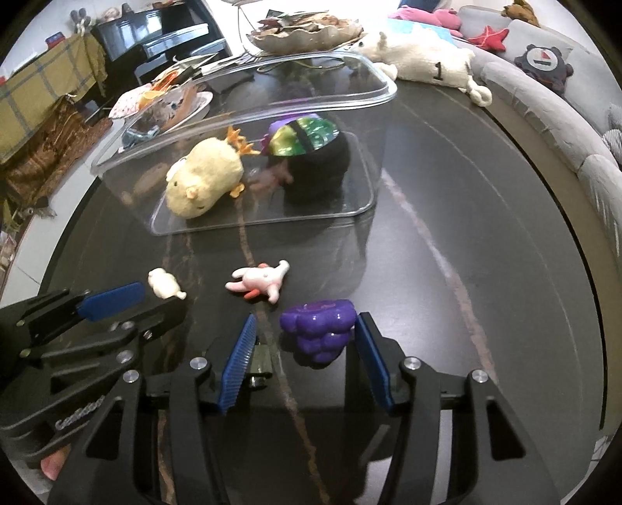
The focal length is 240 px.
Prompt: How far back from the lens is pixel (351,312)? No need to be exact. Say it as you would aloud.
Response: eleven centimetres

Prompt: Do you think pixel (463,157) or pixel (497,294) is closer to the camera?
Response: pixel (497,294)

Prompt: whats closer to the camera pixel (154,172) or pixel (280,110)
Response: pixel (280,110)

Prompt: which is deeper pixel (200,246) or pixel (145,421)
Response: pixel (200,246)

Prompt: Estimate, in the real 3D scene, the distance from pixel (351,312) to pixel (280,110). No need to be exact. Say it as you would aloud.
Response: ten centimetres

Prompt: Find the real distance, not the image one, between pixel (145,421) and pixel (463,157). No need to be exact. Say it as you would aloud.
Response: thirty-two centimetres

